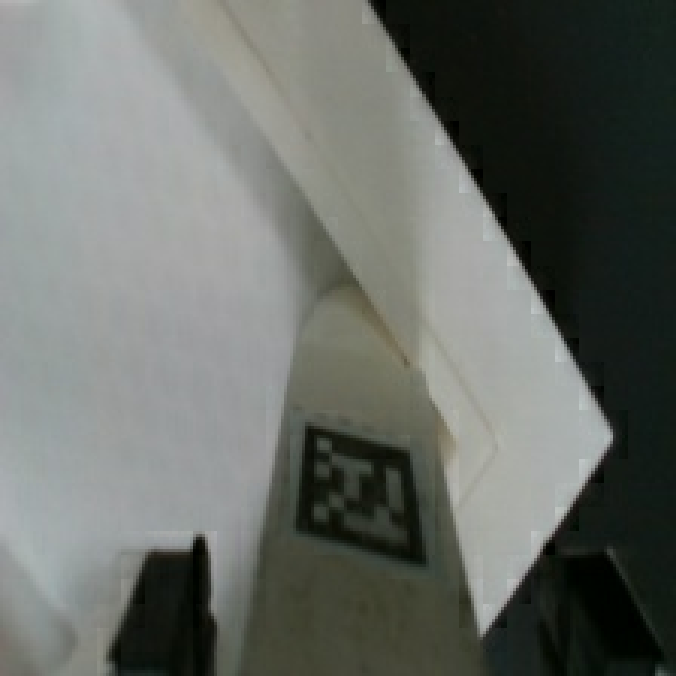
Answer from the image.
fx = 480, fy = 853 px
### Please report the distance between the lens and the point at (245, 589).
16.1 centimeters

### Could you estimate how far the point at (95, 37) is from the camera?
13.2 centimeters

### From where this photo was taken, how far away is the point at (194, 514)?
15.7 centimeters

### What's the camera depth reading for the point at (179, 396)?
15.0 centimeters

### Depth of the point at (279, 206) from the viewer?
13.8 centimeters

